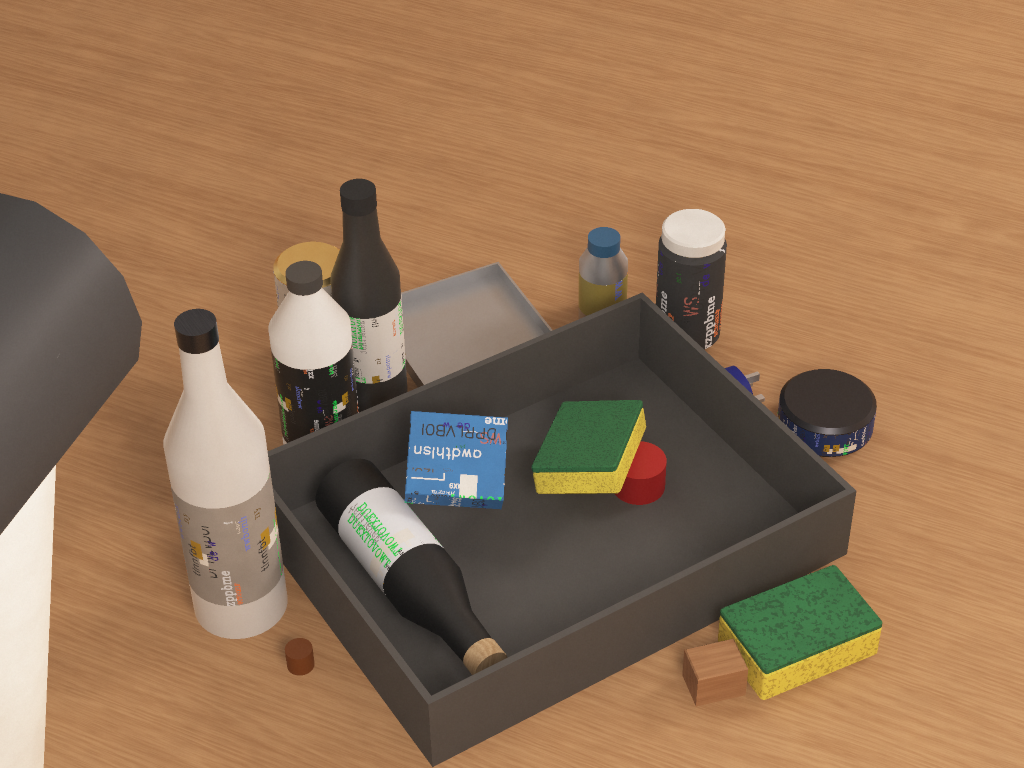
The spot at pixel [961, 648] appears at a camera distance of 1.53m.
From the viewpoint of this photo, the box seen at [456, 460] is 1.57m away.
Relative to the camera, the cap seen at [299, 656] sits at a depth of 1.50m.
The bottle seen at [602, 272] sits 1.77m from the camera.
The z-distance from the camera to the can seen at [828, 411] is 1.68m.
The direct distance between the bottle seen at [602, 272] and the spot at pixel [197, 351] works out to 0.51m.
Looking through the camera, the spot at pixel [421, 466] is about 1.56m away.
